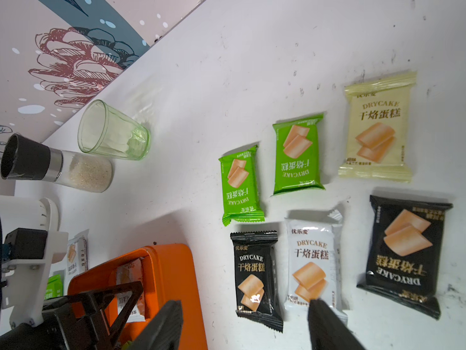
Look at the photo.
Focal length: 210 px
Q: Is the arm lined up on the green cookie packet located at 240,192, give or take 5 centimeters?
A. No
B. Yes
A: B
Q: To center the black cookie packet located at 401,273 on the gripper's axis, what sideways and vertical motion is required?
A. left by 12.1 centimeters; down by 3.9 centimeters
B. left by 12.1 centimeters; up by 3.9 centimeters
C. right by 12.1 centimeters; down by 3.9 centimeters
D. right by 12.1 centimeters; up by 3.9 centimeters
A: C
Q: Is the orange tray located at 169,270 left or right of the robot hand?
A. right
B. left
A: B
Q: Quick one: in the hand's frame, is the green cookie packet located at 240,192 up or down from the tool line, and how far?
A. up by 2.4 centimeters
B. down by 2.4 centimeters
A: B
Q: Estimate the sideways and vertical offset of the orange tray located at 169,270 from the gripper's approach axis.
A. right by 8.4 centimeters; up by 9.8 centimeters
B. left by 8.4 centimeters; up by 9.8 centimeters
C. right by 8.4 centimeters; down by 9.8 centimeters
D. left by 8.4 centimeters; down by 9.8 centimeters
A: D
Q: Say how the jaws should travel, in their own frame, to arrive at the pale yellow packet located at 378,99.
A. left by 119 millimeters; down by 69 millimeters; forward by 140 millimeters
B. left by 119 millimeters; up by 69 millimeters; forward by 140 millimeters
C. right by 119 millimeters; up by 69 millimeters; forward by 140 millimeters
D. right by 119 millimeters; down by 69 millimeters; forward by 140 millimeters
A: C
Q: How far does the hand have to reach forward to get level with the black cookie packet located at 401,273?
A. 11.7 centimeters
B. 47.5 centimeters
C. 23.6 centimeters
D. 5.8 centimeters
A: D
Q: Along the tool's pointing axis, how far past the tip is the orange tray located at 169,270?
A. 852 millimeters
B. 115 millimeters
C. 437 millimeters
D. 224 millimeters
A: B
